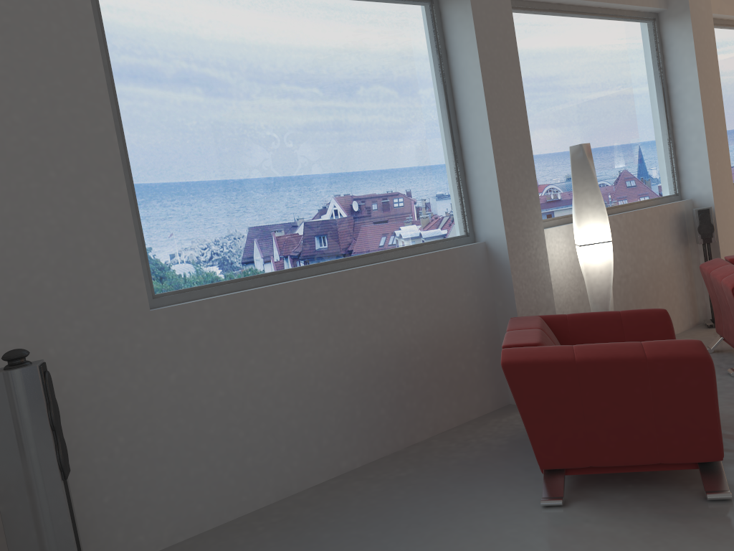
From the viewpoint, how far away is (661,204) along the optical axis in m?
6.00

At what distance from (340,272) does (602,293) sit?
2047 mm

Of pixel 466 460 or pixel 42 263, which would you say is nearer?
pixel 42 263

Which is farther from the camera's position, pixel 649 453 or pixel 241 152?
pixel 241 152

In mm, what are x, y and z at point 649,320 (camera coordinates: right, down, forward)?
(1657, 263, 3726)

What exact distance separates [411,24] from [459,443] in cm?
284

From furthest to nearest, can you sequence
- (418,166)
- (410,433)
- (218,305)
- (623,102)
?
(623,102) → (418,166) → (410,433) → (218,305)

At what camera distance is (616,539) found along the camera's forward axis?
2620 mm

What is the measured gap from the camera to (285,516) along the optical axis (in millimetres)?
3376

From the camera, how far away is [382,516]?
3.18 meters

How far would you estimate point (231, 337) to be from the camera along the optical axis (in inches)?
137

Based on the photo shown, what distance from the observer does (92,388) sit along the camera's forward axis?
3.07 meters

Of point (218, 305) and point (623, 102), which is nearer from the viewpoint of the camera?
point (218, 305)

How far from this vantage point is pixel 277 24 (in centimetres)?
383

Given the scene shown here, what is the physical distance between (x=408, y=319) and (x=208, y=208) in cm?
146

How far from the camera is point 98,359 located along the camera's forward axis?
309cm

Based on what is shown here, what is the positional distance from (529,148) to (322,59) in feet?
5.30

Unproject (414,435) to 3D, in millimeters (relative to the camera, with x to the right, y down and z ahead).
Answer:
(311, 1041, 4149)

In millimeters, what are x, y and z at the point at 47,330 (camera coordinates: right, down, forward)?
(-1490, 256, 2965)

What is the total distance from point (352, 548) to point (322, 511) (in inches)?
18.4

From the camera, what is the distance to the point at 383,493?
136 inches

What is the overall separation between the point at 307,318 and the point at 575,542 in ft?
6.05

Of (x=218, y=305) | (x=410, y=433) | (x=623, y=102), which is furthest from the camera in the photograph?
(x=623, y=102)
